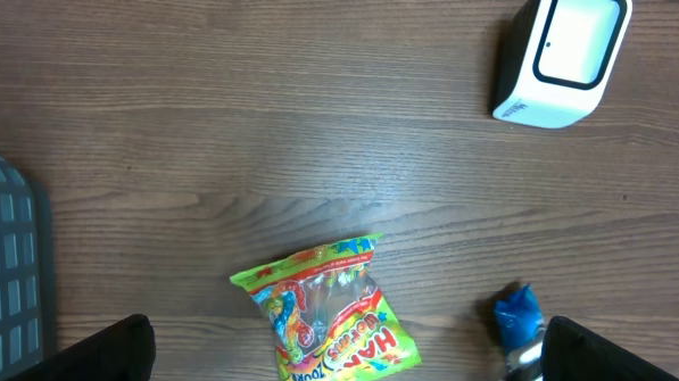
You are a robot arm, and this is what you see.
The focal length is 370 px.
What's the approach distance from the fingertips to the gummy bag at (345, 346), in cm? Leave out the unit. 18.8
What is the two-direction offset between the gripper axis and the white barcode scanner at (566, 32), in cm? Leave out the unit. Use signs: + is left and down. -20.6, -6.8
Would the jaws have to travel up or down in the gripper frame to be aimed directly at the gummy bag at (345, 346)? down
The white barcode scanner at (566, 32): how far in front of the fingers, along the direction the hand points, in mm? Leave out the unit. 303
